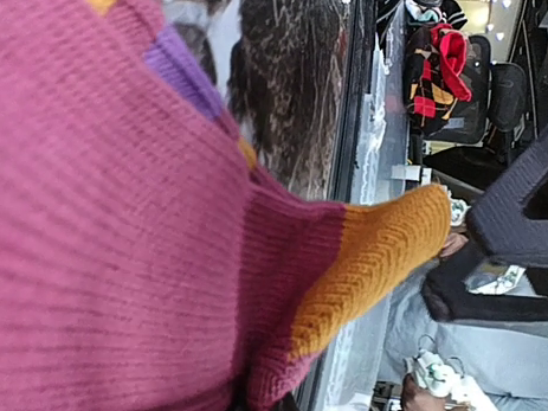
what is distance of point x=108, y=75 to the camera
A rough figure will do.
2 inches
What's the depth to point x=213, y=278?
(A) 6 inches
(B) 3 inches
(C) 12 inches
B
Depth reading at point x=199, y=357? A rough figure will do.
3 inches
